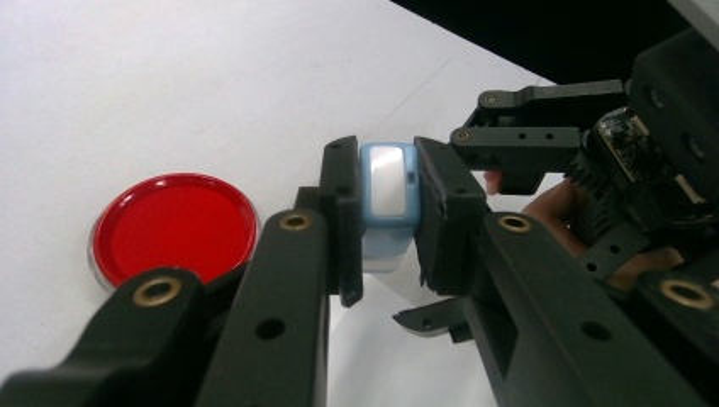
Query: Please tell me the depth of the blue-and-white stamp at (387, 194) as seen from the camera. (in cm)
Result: about 10.4 centimeters
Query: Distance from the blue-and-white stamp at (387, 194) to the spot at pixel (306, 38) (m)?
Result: about 0.309 meters
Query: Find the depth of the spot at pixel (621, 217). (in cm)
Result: about 13.3 centimeters
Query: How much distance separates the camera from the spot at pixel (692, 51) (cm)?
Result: about 11.1 centimeters
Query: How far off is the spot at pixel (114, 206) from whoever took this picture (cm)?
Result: about 18.2 centimeters
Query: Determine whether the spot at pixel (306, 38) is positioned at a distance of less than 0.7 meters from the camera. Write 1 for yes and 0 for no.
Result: 1
